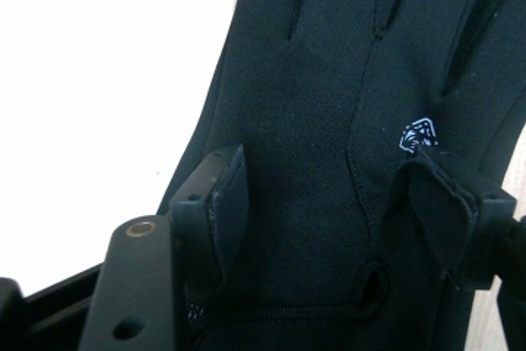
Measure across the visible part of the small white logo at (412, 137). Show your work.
Physical span ≈ 1.3 cm
Endpoints: (399, 144), (434, 128)
Apparent span = √((434 − 399)² + (144 − 128)²) = 38 px
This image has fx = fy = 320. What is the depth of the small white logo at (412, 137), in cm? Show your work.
Depth = focal length × physical span / apparent span = 320 × 1.3 / 38 = 10.9 cm
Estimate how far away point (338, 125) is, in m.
0.096
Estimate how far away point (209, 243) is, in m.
0.070
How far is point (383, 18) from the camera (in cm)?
9.6
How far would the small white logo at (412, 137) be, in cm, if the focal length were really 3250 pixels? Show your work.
Depth = focal length × physical span / apparent span = 3250 × 1.3 / 38 = 111.2 cm
